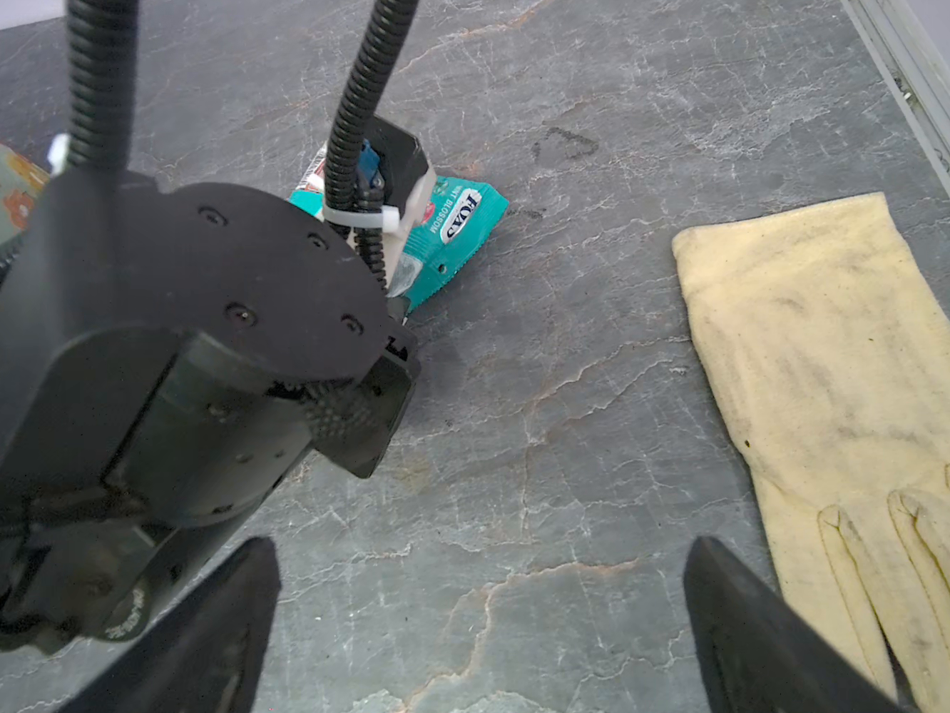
Picture this frame reflected across its vertical center line. On which side of the teal snack packet @ [465, 212], right or left, does the cream fabric glove land?
Left
From the camera's view, is the claim 'the teal snack packet @ [465, 212] is not right of the cream fabric glove' mistaken?
No
